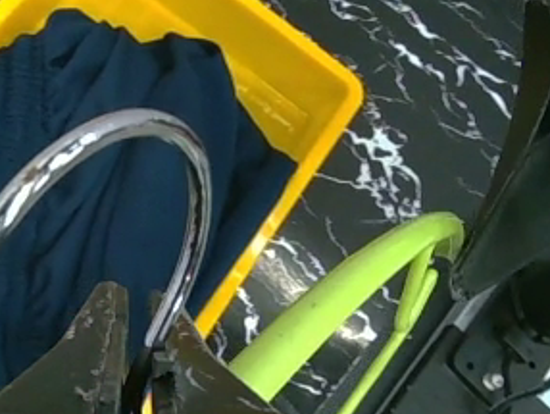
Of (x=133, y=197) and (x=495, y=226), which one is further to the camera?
(x=133, y=197)

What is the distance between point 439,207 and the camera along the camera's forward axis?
654 millimetres

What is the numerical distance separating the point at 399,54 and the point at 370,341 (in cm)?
25.7

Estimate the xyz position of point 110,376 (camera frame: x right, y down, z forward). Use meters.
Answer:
(-0.022, 0.022, 0.097)

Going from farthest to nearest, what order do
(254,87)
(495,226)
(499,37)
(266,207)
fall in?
(499,37)
(254,87)
(266,207)
(495,226)

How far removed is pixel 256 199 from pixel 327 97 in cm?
12.4

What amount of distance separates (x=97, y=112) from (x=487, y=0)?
431 mm

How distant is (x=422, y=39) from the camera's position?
702 millimetres

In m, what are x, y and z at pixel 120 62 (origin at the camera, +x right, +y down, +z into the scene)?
(-0.107, -0.100, 0.507)

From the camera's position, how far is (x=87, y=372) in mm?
95

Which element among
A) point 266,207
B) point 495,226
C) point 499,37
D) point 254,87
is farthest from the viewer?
point 499,37

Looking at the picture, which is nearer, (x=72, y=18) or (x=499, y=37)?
(x=72, y=18)

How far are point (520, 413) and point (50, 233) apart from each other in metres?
0.394

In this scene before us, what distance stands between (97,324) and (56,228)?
365 millimetres

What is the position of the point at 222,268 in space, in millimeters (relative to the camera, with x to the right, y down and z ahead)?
(-36, 40, 491)

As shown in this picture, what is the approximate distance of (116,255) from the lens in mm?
456

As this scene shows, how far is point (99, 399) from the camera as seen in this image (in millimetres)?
89

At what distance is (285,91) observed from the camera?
2.006 ft

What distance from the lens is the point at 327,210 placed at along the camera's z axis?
2.006 ft

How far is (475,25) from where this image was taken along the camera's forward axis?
28.79 inches

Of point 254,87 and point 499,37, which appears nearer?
point 254,87

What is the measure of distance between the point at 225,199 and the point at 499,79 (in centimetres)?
33.2

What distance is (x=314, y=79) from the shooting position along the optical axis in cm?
58.9
